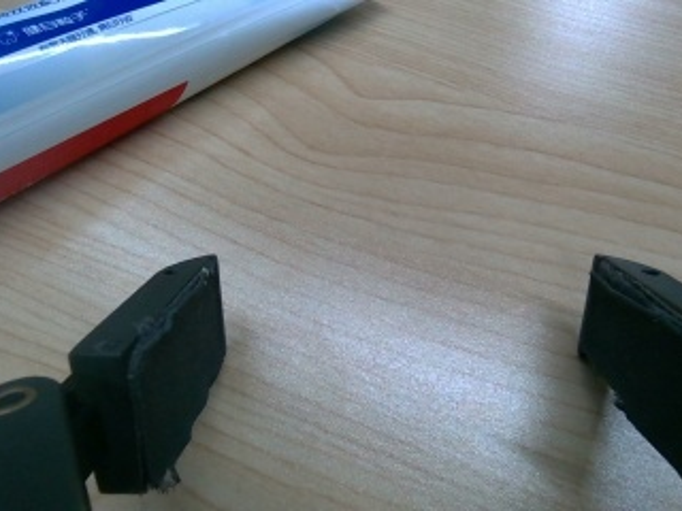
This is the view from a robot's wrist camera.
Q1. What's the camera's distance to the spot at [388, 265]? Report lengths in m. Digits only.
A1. 0.114

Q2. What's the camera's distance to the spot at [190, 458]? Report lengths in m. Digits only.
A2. 0.095

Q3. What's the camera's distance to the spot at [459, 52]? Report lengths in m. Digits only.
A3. 0.149

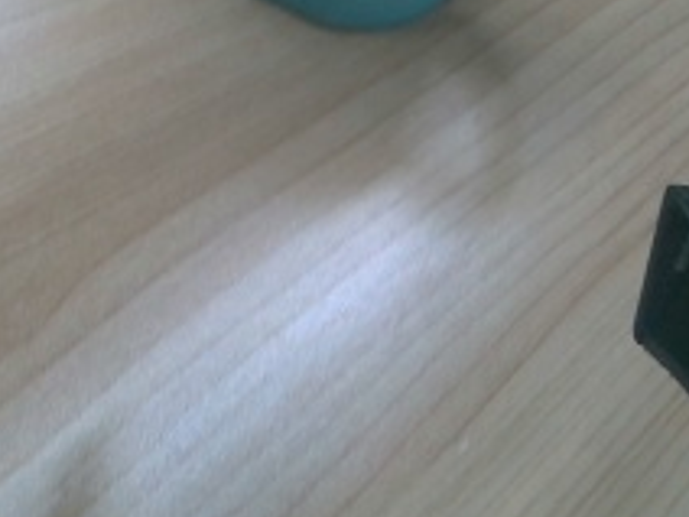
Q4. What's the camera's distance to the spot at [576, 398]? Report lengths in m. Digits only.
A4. 0.151

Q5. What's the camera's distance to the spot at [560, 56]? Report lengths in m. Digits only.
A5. 0.203

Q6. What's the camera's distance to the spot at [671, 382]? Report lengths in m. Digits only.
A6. 0.156

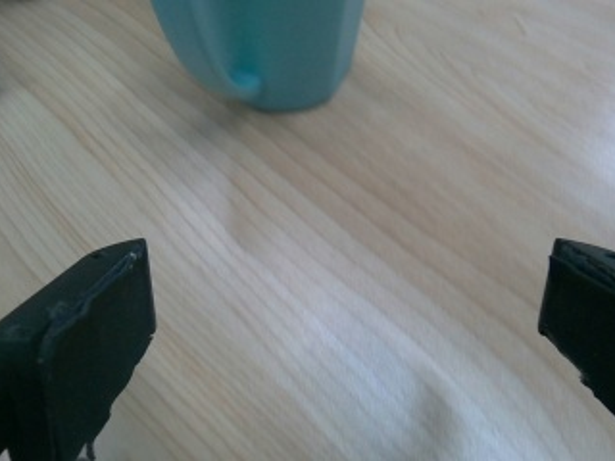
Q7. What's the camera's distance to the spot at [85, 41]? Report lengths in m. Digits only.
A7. 0.241

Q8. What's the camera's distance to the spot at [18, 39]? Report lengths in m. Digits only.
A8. 0.243

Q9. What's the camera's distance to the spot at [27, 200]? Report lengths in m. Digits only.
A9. 0.181

